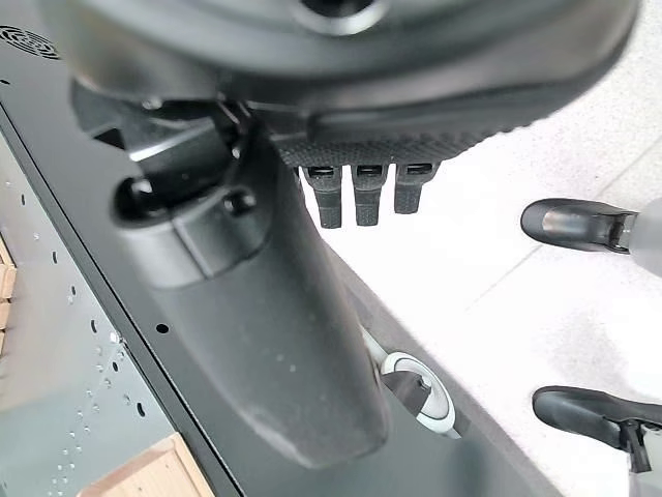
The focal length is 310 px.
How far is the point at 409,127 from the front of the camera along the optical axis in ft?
0.20

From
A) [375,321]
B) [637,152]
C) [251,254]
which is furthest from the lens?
[375,321]

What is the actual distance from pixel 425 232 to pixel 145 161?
0.54m

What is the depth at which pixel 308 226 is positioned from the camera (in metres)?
0.07

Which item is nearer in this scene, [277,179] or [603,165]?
[277,179]

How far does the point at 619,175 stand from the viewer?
0.43 metres

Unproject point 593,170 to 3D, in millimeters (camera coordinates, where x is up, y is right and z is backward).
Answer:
(128, 385, -449)

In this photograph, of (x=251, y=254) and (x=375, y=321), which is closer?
(x=251, y=254)

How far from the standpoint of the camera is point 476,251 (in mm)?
525

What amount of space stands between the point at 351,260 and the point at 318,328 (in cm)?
55.4

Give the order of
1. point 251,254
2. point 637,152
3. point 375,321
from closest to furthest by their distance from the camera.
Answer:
point 251,254, point 637,152, point 375,321

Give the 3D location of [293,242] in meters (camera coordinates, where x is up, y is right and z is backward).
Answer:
(0.003, -0.007, -0.064)

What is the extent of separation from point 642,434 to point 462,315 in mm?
283

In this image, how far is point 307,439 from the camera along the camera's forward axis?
86 mm

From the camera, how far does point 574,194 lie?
462mm

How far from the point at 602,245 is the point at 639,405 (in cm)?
23.9

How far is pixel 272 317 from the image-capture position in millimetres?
63

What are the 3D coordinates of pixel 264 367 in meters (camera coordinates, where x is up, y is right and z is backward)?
(-0.024, -0.014, -0.068)

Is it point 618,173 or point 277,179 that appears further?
point 618,173

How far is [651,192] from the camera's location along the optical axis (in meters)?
0.42

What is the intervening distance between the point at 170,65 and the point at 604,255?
1.934 ft

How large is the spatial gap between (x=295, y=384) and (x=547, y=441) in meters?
0.62

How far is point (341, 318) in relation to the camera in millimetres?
80
